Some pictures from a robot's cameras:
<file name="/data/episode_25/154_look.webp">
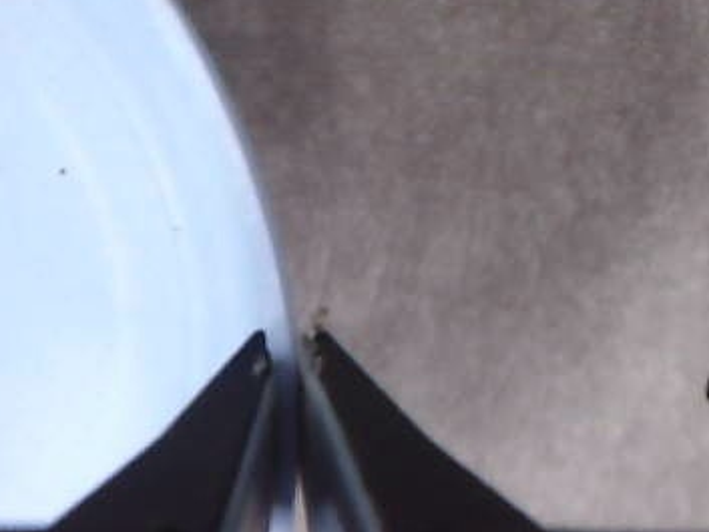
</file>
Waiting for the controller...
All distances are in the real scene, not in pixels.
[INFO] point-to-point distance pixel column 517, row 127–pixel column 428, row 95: 1.1 inches.
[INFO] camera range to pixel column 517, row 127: 10.1 inches.
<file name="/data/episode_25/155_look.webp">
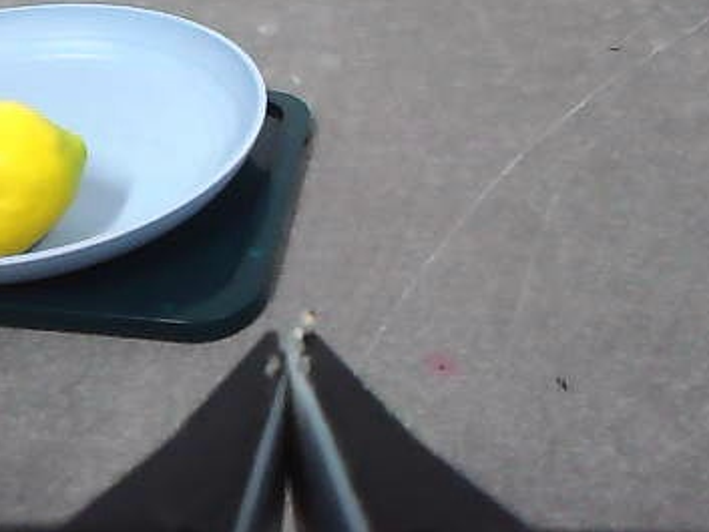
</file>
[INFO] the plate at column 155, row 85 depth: 15.9 inches.
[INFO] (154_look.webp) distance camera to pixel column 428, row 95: 10.4 inches.
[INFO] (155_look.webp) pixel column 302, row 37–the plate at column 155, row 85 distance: 4.4 inches.
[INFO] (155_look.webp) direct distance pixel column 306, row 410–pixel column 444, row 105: 13.2 inches.
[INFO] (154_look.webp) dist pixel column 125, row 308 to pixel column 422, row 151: 4.9 inches.
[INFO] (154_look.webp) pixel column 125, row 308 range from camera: 6.5 inches.
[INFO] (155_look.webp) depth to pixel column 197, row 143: 14.6 inches.
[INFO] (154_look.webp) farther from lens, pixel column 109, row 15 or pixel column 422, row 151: Pixel column 422, row 151.
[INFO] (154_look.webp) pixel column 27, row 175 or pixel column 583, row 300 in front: Pixel column 27, row 175.
